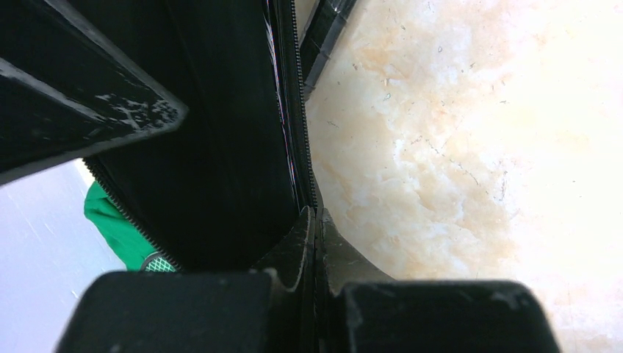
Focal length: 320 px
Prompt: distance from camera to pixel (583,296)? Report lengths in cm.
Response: roughly 22.4 cm

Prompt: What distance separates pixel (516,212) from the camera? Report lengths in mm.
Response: roughly 223 mm

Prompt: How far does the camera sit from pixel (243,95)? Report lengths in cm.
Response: roughly 19.9 cm

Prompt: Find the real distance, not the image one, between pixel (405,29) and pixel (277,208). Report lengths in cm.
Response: roughly 15.0 cm

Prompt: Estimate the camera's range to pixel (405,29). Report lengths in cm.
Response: roughly 21.1 cm

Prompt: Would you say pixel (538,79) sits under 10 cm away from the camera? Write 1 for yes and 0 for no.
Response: 0

